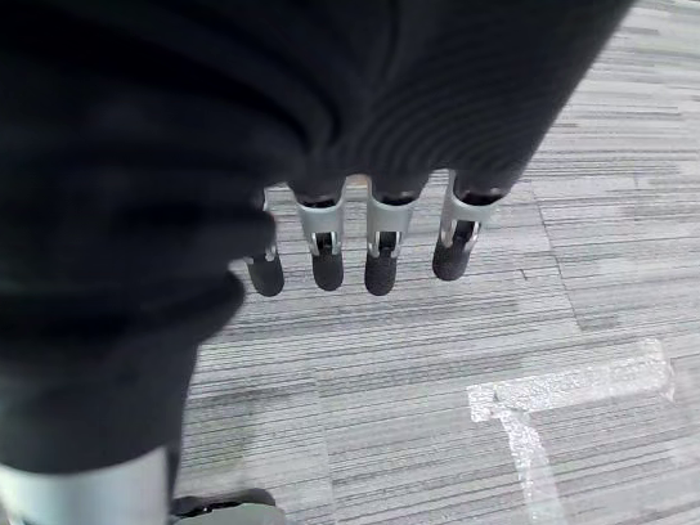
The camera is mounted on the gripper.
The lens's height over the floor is 59cm.
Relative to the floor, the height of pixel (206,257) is 53cm.
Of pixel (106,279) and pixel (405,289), pixel (405,289) is lower.
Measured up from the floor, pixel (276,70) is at 55cm.
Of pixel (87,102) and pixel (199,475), pixel (87,102) is higher.
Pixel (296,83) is 54cm above the floor.
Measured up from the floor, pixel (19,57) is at 55cm.
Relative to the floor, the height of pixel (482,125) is 53cm.
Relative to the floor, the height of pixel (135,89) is 55cm.
